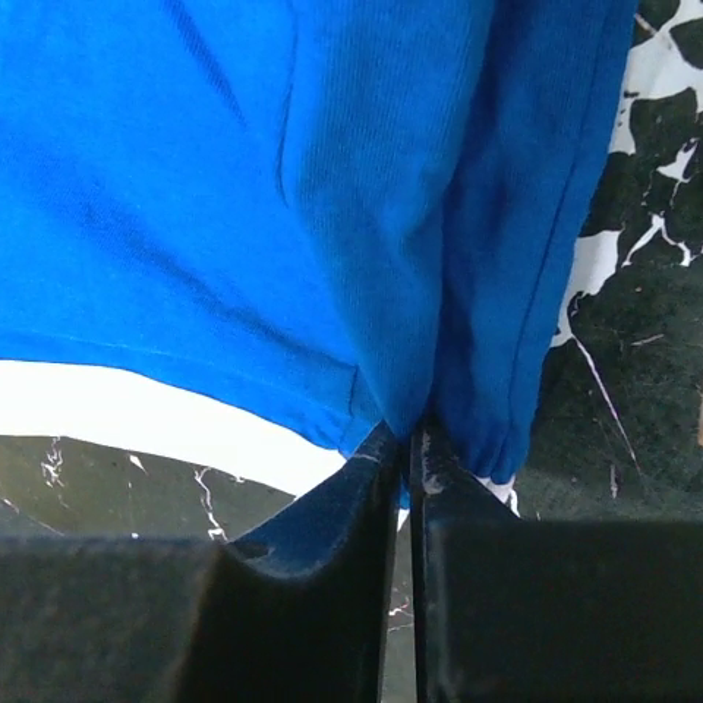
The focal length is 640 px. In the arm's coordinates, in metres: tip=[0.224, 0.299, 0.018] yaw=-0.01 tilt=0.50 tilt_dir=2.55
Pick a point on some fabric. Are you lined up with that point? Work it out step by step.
Fabric: pixel (223, 198)
Going straight down, the gripper lands at: (404, 433)
Gap right in the picture ≈ -0.034 m
Gap up in the picture ≈ 0.055 m
Picture right, in the arm's axes = (cos(yaw), sin(yaw)) = (cos(-0.01), sin(-0.01)) = (1.000, -0.010)
Picture up, in the arm's axes = (-sin(yaw), cos(yaw)) = (0.010, 1.000)
Move = gap right · picture right + gap up · picture up = -0.034 · (1.000, -0.010) + 0.055 · (0.010, 1.000) = (-0.033, 0.055) m
Target = tip + move = (0.224, 0.299) + (-0.033, 0.055) = (0.191, 0.354) m
Distance to move = √((-0.033)² + 0.055²) = 0.064 m
Lined up (within 0.02 m)? 0.064 ≥ 0.02, so no
